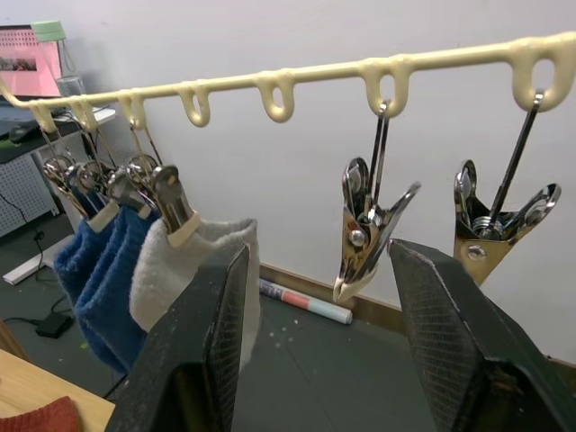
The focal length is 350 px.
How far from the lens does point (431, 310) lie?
0.077m

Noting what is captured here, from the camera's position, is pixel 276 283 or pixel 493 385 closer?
pixel 493 385

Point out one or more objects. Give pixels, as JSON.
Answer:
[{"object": "free clip", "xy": [371, 226]}]

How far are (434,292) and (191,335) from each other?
0.051 m

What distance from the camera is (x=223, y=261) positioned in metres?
0.084

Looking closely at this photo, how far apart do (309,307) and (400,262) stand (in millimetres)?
1113

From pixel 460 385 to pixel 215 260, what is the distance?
57 millimetres

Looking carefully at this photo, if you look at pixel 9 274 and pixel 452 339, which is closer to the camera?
pixel 452 339

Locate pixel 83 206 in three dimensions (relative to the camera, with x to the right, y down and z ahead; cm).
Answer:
(-14.2, -0.6, 24.1)

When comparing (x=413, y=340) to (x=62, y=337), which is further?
(x=62, y=337)

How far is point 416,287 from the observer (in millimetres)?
87

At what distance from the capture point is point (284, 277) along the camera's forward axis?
3.948 feet

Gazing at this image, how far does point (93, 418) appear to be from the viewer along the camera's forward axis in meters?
0.282

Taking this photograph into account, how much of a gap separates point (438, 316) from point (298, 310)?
1.149 metres

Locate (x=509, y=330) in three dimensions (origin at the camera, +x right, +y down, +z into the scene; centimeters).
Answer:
(4.0, 2.1, 6.3)

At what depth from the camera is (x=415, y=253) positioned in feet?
0.297

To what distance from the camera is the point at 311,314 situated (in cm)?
116.9

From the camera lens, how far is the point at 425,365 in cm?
7.9
